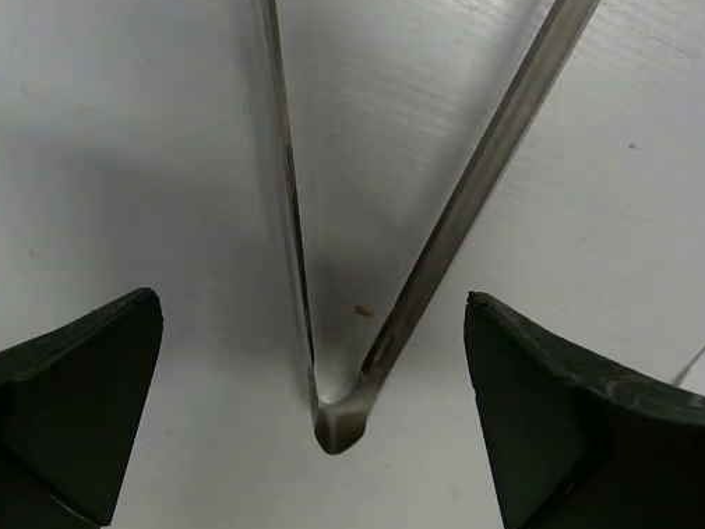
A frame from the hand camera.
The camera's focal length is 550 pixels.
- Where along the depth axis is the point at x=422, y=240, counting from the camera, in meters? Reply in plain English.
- The camera is separated from the point at x=422, y=240 by 0.184m.
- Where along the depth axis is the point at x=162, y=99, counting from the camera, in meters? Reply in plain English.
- The camera is separated from the point at x=162, y=99 by 0.159m.
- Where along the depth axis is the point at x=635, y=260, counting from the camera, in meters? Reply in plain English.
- The camera is separated from the point at x=635, y=260 by 0.189m.
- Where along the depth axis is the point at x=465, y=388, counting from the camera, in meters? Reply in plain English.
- The camera is separated from the point at x=465, y=388 by 0.216m.
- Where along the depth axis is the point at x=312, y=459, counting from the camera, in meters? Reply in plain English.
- The camera is separated from the point at x=312, y=459 by 0.234m.
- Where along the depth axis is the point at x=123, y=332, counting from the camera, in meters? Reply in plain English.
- The camera is separated from the point at x=123, y=332 by 0.123m.
